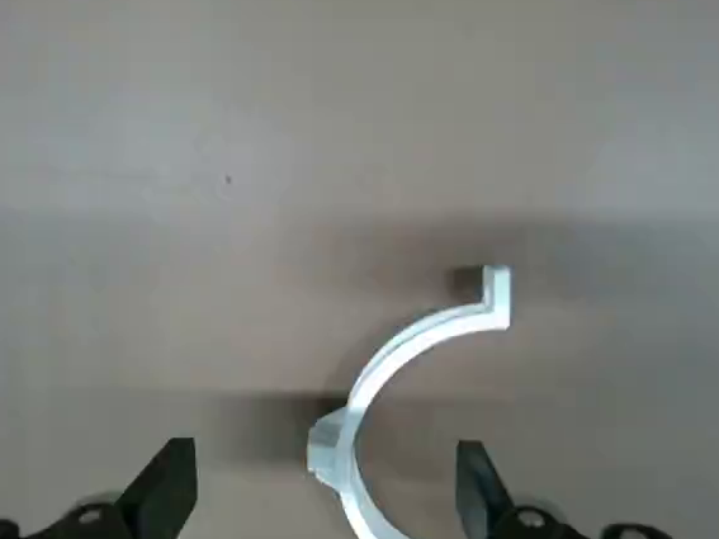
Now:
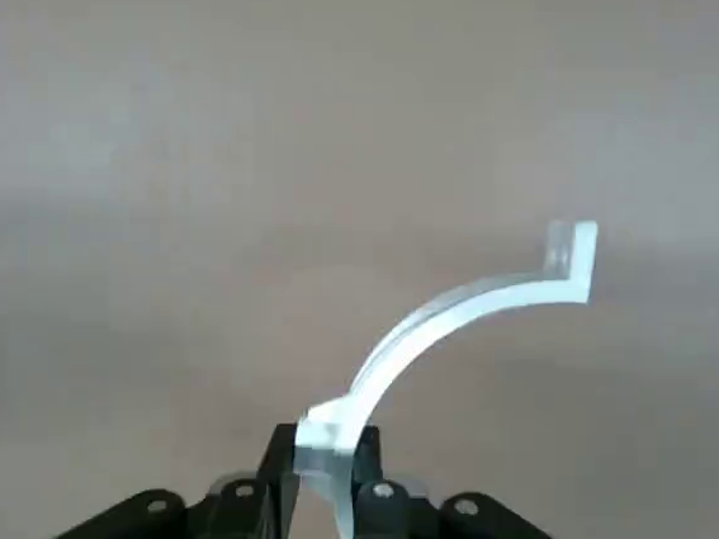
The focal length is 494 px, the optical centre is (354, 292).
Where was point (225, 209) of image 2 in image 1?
[690, 210]
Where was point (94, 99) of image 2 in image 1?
[480, 39]
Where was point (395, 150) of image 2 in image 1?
out of view
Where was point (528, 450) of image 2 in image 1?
out of view
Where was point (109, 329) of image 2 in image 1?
[487, 413]
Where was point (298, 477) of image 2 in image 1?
on the gripper
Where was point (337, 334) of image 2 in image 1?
out of view
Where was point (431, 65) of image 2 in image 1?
out of view
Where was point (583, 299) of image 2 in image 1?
moved
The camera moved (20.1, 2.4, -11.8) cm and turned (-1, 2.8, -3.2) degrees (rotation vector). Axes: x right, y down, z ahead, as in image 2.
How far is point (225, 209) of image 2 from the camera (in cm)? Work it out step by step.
Same point in image 1: (690, 210)
Lens distortion: small
With the camera's turn undone = (690, 210) rotated by (1, -2.8, 3.2) degrees = (661, 222)
Shift in x = 661 − 225 = 436 px
Pixels from centre = 661 − 354 = 307 px
Depth = (focal length × move right − pixels from centre × move ahead) / shift = (494 × 20.1 − 307 × (-11.8)) / 436 = (9929.4 − (-3622.6)) / 436 = 13552 / 436 = 31.1 cm
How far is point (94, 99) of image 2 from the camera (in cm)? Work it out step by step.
Same point in image 1: (480, 39)
Lens distortion: small
With the camera's turn undone = (480, 39) rotated by (1, -2.8, 3.2) degrees = (470, 38)
Shift in x = 470 − 94 = 376 px
Pixels from centre = 470 − 354 = 116 px
Depth = (focal length × move right − pixels from centre × move ahead) / shift = (494 × 20.1 − 116 × (-11.8)) / 376 = (9929.4 − (-1368.8)) / 376 = 11298.2 / 376 = 30.0 cm
